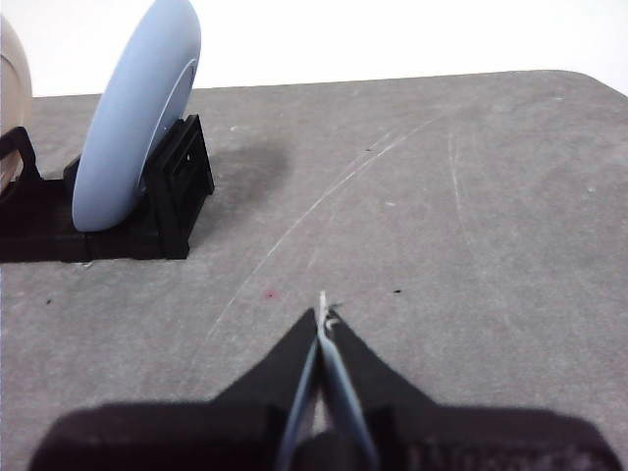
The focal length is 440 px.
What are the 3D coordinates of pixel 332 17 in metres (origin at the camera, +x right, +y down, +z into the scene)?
(0.016, -0.332, 0.681)

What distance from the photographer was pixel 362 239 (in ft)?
1.188

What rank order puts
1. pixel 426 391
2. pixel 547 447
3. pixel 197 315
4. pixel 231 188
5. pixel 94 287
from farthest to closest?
pixel 231 188 > pixel 94 287 > pixel 197 315 > pixel 426 391 > pixel 547 447

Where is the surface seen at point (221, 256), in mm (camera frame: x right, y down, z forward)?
(-80, 18, 353)

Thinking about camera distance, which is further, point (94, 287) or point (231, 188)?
point (231, 188)

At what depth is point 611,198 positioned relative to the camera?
1.301 feet

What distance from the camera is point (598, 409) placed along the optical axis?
229 millimetres

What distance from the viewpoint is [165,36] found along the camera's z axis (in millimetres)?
276

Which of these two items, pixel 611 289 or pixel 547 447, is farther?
pixel 611 289

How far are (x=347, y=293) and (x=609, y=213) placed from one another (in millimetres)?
243

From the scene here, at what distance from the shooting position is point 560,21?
68.5cm

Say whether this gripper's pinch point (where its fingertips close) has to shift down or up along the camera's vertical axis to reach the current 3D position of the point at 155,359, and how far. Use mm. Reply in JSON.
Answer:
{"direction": "down", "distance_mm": 50}

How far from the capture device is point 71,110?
26.22 inches

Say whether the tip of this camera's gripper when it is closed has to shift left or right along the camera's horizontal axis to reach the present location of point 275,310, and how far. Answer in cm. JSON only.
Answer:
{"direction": "left", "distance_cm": 3.1}

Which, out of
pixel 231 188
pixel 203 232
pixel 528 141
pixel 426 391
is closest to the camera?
pixel 426 391

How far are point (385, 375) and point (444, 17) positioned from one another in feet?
2.351

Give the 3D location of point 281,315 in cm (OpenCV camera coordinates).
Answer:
(-2.7, 5.5, 29.5)

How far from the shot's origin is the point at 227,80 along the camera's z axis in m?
0.729

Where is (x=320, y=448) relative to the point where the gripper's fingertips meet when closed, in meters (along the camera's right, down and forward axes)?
(0.000, 0.045, 0.013)

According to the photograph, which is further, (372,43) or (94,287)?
(372,43)

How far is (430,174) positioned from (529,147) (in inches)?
5.13

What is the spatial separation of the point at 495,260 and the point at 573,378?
0.106 meters

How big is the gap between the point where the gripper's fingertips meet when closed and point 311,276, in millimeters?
194

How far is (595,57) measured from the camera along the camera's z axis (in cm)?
71.4

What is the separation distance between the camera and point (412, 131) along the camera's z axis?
54.5cm

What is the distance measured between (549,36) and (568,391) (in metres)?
0.647

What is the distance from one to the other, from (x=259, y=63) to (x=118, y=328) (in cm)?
54.4
